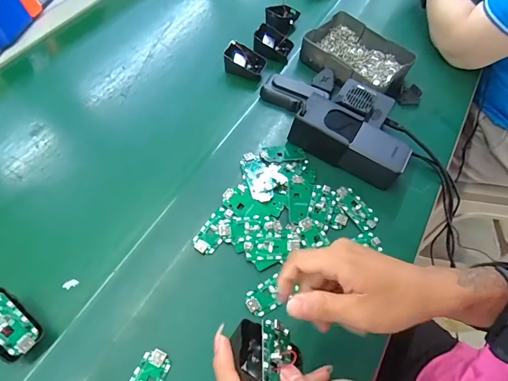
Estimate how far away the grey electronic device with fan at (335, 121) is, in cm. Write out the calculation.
Edges: (264, 84), (410, 157)
Actual size ~ 23.8 cm
Apparent size = sqrt((410 - 264)**2 + (157 - 84)**2) = 163 px
Focal length ~ 360 px
Distance from the camera = focal length * actual size / apparent size = 360 * 23.8 / 163 = 52.6 cm
